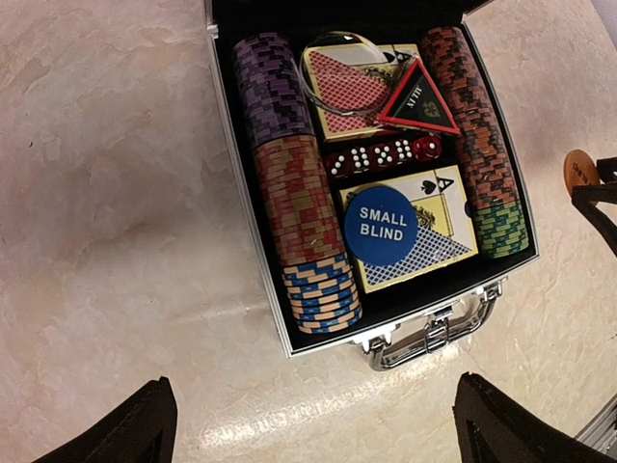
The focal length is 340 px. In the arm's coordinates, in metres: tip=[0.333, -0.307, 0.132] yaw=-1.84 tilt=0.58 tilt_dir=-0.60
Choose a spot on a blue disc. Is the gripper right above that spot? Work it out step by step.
Blue disc: pixel (380, 216)
Spot straight below the gripper: (278, 337)
Offset right in the picture ≈ 0.062 m
Offset up in the picture ≈ 0.068 m
Picture right, in the arm's axes = (cos(yaw), sin(yaw)) = (cos(-1.84), sin(-1.84)) = (-0.266, -0.964)
Picture up, in the arm's axes = (-sin(yaw), cos(yaw)) = (0.964, -0.266)
Move = offset right × picture right + offset up × picture up = 0.062 × (-0.266, -0.964) + 0.068 × (0.964, -0.266) = (0.049, -0.078) m
New position = tip + move = (0.333, -0.307) + (0.049, -0.078) = (0.382, -0.385) m
Distance to move = √(0.049² + (-0.078)²) = 0.092 m
Lined up (within 0.02 m)? 0.092 ≥ 0.02, so no
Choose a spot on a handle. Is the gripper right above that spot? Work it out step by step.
Handle: pixel (440, 332)
Spot straight below the gripper: (278, 337)
Offset right in the picture ≈ 0.114 m
Offset up in the picture ≈ -0.010 m
Picture right, in the arm's axes = (cos(yaw), sin(yaw)) = (cos(-1.84), sin(-1.84)) = (-0.266, -0.964)
Picture up, in the arm's axes = (-sin(yaw), cos(yaw)) = (0.964, -0.266)
Move = offset right × picture right + offset up × picture up = 0.114 × (-0.266, -0.964) + (-0.010) × (0.964, -0.266) = (-0.040, -0.107) m
New position = tip + move = (0.333, -0.307) + (-0.040, -0.107) = (0.293, -0.414) m
Distance to move = √((-0.040)² + (-0.107)²) = 0.114 m
Lined up (within 0.02 m)? 0.114 ≥ 0.02, so no
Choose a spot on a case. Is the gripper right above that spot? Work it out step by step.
Case: pixel (425, 299)
Spot straight below the gripper: (278, 337)
Offset right in the picture ≈ 0.092 m
Offset up in the picture ≈ 0.016 m
Picture right, in the arm's axes = (cos(yaw), sin(yaw)) = (cos(-1.84), sin(-1.84)) = (-0.266, -0.964)
Picture up, in the arm's axes = (-sin(yaw), cos(yaw)) = (0.964, -0.266)
Move = offset right × picture right + offset up × picture up = 0.092 × (-0.266, -0.964) + 0.016 × (0.964, -0.266) = (-0.009, -0.093) m
New position = tip + move = (0.333, -0.307) + (-0.009, -0.093) = (0.324, -0.400) m
Distance to move = √((-0.009)² + (-0.093)²) = 0.093 m
Lined up (within 0.02 m)? 0.093 ≥ 0.02, so no
